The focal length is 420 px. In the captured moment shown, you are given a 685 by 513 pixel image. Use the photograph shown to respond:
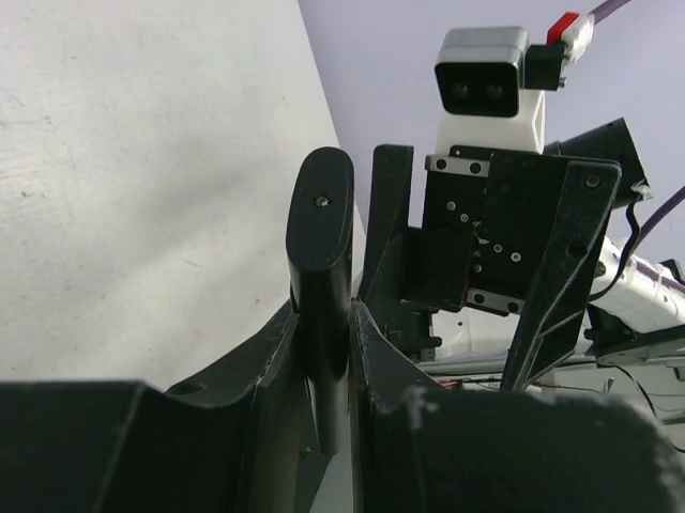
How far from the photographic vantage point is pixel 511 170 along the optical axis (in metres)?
0.221

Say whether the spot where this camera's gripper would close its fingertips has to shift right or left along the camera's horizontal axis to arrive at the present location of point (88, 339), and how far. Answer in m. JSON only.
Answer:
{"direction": "left", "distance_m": 0.160}

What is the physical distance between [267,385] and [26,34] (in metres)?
0.320

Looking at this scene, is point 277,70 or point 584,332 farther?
point 277,70

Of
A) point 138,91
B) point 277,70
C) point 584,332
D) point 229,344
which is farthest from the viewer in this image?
point 277,70

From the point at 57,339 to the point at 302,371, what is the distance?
21.3 cm

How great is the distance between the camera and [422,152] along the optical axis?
0.792m

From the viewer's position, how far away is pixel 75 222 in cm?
27.9

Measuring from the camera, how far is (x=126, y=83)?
34.0 centimetres

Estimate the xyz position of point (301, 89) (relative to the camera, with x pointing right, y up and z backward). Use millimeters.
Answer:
(-63, 276, -673)

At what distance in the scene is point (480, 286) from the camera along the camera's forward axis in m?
0.254

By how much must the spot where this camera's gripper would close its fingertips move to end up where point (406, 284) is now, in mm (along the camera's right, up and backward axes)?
(47, 2, -119)

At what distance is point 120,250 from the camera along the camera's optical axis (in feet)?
1.013

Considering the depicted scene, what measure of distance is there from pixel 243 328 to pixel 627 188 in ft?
1.132

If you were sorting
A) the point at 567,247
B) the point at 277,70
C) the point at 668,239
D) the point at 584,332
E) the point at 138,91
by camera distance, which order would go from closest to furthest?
1. the point at 567,247
2. the point at 138,91
3. the point at 584,332
4. the point at 277,70
5. the point at 668,239

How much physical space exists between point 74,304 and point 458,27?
70.3cm

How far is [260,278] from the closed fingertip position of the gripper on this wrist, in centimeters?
33.7

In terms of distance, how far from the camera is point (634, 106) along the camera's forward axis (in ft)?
2.185

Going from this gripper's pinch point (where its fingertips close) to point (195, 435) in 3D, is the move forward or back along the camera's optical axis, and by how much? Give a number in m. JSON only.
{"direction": "back", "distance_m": 0.104}

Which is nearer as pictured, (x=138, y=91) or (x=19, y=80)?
(x=19, y=80)

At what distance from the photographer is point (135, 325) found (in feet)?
1.016

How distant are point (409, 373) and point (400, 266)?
0.563 ft

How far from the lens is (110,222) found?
0.305 m

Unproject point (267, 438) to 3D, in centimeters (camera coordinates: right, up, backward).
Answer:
(-1.2, -2.9, -6.8)

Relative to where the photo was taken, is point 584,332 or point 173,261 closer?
point 173,261

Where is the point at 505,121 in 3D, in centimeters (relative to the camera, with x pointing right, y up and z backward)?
(8.9, 7.5, -22.4)

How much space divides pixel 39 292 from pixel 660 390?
3.113 ft
